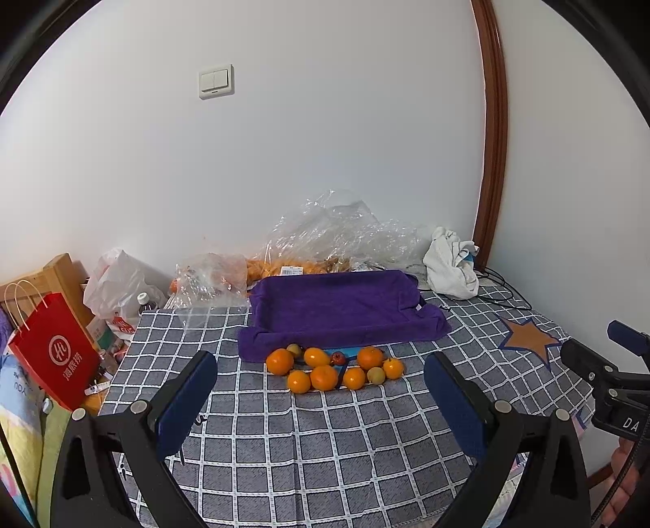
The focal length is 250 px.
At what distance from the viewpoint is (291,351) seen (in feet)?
1.270

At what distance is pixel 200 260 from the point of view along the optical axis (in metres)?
0.546

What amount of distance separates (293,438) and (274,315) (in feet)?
0.868

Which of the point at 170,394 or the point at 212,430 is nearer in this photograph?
the point at 170,394

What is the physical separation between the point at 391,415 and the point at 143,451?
0.317 metres

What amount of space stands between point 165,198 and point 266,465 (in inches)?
25.93

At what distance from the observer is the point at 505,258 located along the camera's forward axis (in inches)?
25.54

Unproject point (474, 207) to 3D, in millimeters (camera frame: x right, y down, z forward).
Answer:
(515, -250, 704)

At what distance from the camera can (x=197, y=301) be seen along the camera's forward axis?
0.496 m

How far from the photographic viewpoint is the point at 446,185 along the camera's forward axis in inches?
25.85

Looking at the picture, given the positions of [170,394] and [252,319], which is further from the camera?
[252,319]

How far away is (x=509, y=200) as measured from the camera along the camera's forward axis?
591 millimetres

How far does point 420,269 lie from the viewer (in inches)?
26.01

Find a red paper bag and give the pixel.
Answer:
(53, 349)

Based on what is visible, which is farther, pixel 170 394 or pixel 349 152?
pixel 349 152

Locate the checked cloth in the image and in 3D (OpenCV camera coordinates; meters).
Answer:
(284, 438), at (-0.046, 0.193, 0.263)

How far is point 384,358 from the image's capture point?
39.4 cm

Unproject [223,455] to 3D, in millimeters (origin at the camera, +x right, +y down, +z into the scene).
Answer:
(-121, 213, 236)

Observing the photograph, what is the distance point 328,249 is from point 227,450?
531mm
